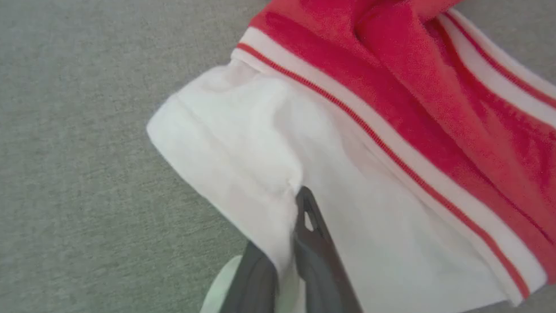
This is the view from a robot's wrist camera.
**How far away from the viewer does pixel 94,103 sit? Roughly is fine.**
Pixel 94,103 sits about 14 centimeters away.

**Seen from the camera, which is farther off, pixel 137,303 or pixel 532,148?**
Pixel 532,148 is further away.

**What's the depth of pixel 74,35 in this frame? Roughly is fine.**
Maybe 16 centimeters.

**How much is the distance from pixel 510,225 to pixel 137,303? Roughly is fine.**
Around 15 centimeters, point to point.

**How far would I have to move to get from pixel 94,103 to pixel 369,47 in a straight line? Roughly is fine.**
approx 14 centimeters

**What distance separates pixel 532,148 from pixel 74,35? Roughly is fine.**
The distance is about 25 centimeters.

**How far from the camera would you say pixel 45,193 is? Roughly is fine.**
I'd estimate 12 centimeters.

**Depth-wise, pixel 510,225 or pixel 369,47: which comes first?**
Pixel 510,225 is in front.

